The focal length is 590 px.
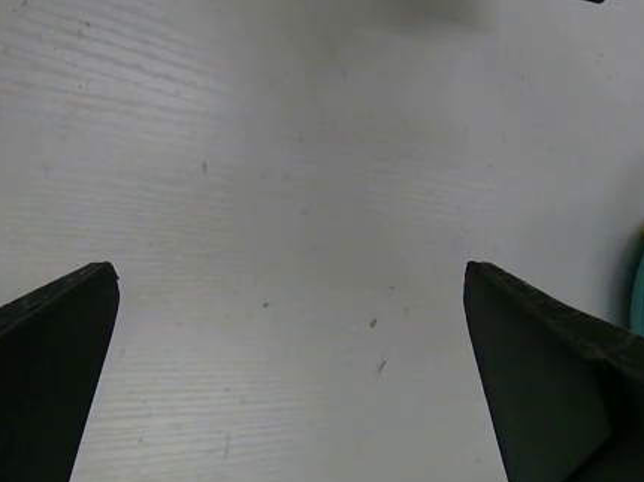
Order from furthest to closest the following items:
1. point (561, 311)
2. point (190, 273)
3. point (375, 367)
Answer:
1. point (375, 367)
2. point (190, 273)
3. point (561, 311)

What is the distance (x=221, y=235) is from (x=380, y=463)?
172 mm

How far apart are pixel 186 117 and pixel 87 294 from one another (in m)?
0.132

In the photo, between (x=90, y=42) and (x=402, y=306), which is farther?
(x=402, y=306)

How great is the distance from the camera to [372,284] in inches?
12.67

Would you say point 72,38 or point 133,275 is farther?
point 133,275

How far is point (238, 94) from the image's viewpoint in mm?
260

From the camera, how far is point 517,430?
11.5cm

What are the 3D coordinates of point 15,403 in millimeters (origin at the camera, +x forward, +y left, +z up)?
(101, 53, -28)

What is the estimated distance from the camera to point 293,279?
0.291 m

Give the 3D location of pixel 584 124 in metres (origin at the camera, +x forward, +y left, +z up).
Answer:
(0.421, -0.190, 0.084)

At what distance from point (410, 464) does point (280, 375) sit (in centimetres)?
11.9

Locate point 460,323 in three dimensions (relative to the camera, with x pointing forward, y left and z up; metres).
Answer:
(0.369, -0.086, -0.051)

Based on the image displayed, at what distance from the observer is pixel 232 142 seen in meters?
0.261

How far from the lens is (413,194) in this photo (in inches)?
13.01

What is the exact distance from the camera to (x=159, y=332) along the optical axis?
254 millimetres

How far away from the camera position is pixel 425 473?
1.204 ft

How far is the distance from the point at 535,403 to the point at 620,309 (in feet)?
1.411

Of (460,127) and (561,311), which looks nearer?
(561,311)

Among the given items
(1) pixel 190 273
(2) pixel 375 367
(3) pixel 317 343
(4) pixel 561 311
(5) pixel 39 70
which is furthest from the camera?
(2) pixel 375 367

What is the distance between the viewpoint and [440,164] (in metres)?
0.340

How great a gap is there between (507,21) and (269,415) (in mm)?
272

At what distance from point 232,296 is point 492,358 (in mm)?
163
